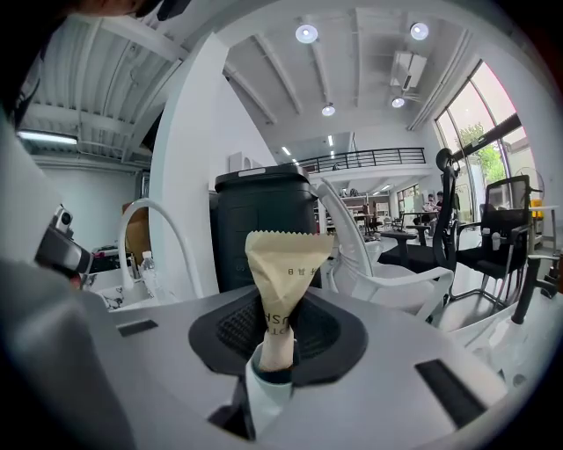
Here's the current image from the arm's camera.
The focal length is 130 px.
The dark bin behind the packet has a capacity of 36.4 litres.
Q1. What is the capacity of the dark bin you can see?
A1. 36.4 litres

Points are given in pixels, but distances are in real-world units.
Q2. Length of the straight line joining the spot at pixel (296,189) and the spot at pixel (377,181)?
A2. 18.1 ft

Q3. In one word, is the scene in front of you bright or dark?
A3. Bright

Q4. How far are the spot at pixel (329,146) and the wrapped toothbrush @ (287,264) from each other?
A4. 22.5 ft

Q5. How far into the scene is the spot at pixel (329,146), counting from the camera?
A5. 18.1 ft

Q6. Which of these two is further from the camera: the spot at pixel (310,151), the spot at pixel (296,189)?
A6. The spot at pixel (310,151)

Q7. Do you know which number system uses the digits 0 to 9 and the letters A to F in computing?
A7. Hexadecimal, or base 16

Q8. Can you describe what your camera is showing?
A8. A fisheye view of a bright, high-ceilinged workspace with office chairs, a dark bin and large windows, with a tan paper packet with a zigzag edge held up close in front.

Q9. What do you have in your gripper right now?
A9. I'm holding a tan paper packet with a zigzag edge and printing on it.

